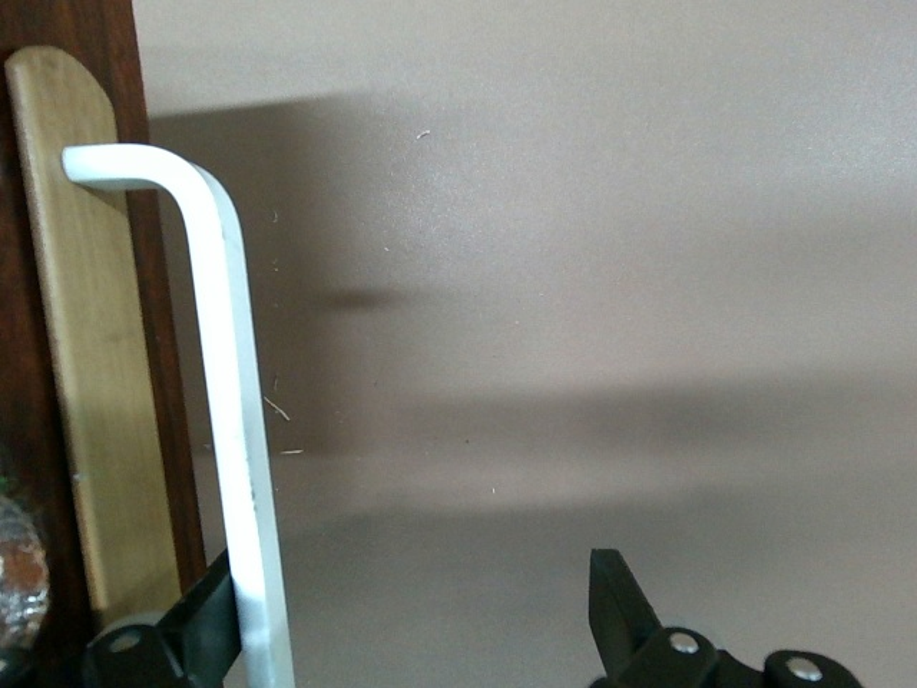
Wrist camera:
Q1. In the left-right direction, how far is the white bar handle at (112, 165) from the fingers?
A1. 0.067m left

Q2. Measure how far the white bar handle at (112, 165) sits above or below the gripper's centerline in the wrist view.
A2. 0.106m up

